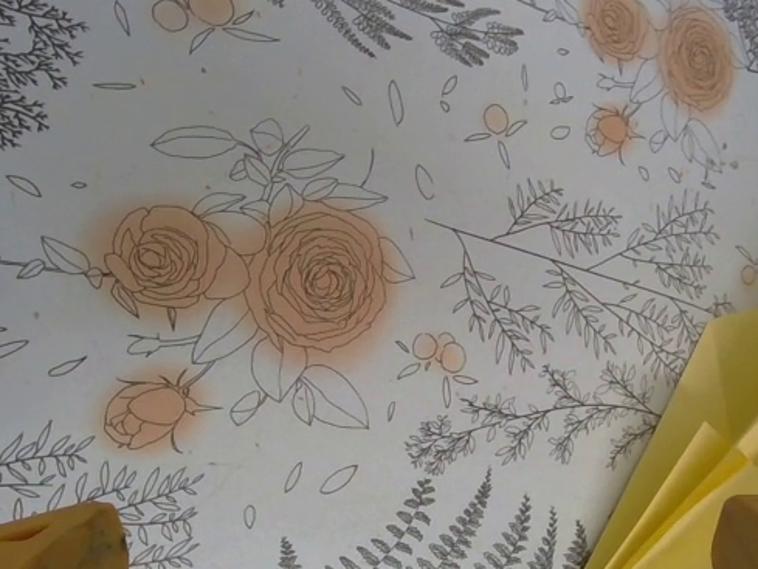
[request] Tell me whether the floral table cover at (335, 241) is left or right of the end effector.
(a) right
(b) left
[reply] (b)
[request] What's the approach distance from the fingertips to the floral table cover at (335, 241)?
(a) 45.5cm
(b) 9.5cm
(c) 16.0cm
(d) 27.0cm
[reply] (b)
